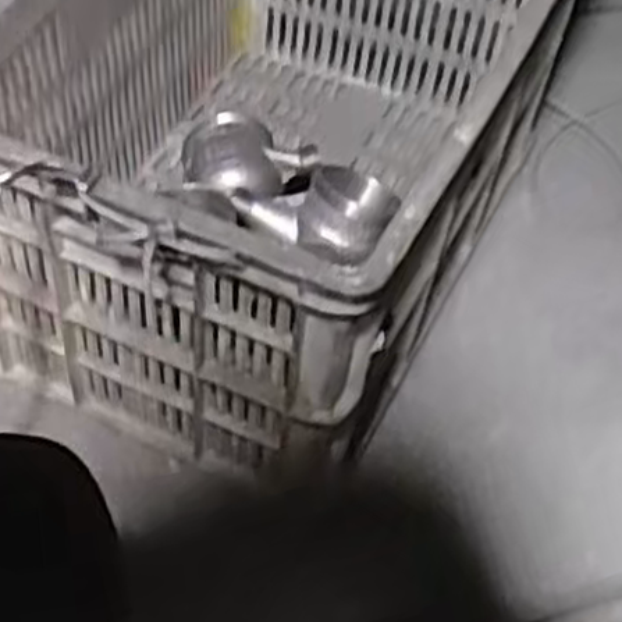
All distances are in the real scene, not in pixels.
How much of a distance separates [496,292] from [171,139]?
0.310 meters

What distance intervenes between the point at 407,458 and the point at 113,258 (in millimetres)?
278

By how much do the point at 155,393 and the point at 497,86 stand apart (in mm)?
299

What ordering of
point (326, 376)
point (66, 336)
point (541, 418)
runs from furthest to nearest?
point (541, 418) > point (66, 336) > point (326, 376)

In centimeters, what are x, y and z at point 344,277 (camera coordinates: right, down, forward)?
(1.7, -1.7, 60.9)

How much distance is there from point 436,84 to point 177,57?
22.6 centimetres

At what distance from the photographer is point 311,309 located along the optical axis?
24.36 inches

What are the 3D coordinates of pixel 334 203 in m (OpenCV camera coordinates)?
(0.016, -0.078, 0.855)

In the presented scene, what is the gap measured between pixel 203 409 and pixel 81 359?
0.314ft

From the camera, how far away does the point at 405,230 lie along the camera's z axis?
0.623 metres

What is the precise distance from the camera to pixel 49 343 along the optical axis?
0.799m

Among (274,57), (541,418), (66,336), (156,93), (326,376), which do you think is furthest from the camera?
(274,57)

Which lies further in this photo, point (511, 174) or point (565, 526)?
point (511, 174)

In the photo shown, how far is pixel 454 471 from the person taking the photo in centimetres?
82.6

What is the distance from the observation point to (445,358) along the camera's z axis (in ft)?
2.918

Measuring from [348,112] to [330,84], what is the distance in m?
0.030

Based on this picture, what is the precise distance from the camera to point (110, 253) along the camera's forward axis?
67.5cm

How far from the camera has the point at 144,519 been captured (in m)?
0.791

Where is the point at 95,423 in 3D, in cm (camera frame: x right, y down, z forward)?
(-16.6, 8.6, 84.5)

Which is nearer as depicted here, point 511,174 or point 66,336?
point 66,336

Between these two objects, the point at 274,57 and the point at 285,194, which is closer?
the point at 285,194

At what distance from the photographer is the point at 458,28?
0.980 meters

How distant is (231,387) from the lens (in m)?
0.727
